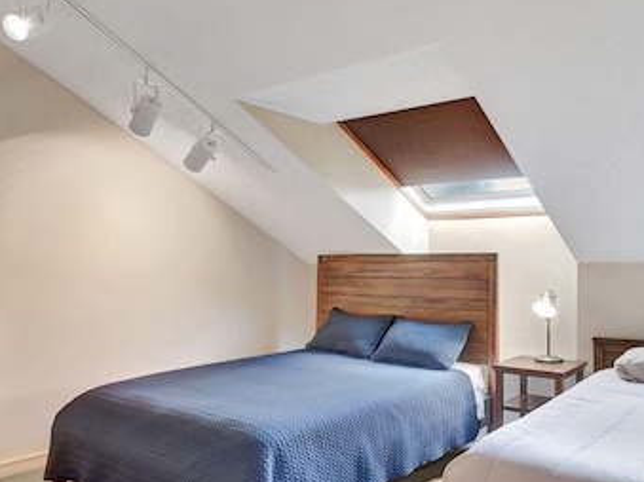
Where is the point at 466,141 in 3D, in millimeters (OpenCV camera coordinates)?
(900, -608, 3513)

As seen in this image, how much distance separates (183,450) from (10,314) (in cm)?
166

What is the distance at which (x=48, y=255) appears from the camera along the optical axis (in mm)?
3657

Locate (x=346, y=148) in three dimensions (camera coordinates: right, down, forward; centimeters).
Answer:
(18, -60, 388)

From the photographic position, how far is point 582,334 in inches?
137

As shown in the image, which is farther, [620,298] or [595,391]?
[620,298]

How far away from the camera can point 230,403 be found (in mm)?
2713

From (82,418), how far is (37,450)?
2.95 feet

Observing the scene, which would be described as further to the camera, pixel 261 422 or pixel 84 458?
pixel 84 458

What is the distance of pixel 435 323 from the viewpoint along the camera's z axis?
13.1 feet

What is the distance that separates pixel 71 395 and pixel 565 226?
3.19 metres

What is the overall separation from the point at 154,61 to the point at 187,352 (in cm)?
207

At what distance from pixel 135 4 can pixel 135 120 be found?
51 centimetres

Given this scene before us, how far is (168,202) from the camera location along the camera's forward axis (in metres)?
4.24

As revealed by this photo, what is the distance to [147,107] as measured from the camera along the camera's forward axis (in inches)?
117

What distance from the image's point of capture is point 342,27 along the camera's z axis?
247cm

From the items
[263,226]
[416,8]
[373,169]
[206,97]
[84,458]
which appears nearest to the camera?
[416,8]

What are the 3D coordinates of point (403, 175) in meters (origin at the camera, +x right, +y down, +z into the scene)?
(0.60, -0.46, 4.15)

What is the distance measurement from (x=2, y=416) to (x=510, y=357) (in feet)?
10.2

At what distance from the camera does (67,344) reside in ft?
12.2

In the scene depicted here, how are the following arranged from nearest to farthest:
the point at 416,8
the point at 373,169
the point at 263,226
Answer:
the point at 416,8, the point at 373,169, the point at 263,226

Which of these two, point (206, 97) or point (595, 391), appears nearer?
point (595, 391)

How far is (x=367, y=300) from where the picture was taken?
4.58 m
